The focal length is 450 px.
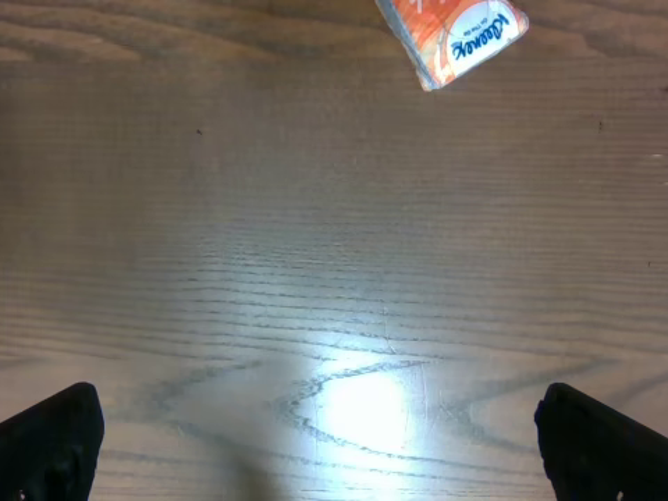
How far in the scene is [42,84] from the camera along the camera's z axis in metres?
0.245

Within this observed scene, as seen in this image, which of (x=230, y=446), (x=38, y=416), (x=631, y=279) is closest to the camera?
(x=38, y=416)

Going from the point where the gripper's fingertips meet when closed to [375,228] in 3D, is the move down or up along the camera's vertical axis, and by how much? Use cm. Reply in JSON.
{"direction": "up", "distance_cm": 4.7}

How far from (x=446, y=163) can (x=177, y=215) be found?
16.0cm

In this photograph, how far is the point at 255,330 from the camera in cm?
28.5

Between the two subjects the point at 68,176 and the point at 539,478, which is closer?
the point at 68,176

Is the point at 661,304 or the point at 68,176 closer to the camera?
the point at 68,176

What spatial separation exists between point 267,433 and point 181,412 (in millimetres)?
60

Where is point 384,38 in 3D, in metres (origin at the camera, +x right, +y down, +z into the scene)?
(0.027, -0.115, 0.245)

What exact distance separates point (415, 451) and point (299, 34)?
0.895 ft

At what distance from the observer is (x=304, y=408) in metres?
0.299

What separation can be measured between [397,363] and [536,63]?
19.3cm

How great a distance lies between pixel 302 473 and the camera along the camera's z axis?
312 millimetres

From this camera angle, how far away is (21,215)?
0.861 feet

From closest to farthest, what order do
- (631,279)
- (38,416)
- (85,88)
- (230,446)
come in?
1. (38,416)
2. (85,88)
3. (631,279)
4. (230,446)

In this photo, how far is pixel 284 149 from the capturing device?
25.8 cm

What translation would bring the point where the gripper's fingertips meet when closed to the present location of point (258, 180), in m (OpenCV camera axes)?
(-0.039, -0.075, 0.167)

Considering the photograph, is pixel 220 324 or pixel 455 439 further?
pixel 455 439

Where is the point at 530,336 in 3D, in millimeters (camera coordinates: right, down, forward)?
(124, 54, 290)

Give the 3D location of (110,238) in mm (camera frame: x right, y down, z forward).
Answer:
(-136, -7, 268)

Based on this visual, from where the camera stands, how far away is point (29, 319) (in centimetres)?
27.9

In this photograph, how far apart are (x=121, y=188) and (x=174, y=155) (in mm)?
38

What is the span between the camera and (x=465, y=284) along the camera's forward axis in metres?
0.281

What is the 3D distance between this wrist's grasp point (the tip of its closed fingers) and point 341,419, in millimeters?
222

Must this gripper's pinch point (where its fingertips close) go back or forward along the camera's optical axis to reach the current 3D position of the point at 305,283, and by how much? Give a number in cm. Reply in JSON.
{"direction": "forward", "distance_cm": 18.3}

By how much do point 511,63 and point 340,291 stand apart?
0.161 metres

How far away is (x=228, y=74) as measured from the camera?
24.7cm
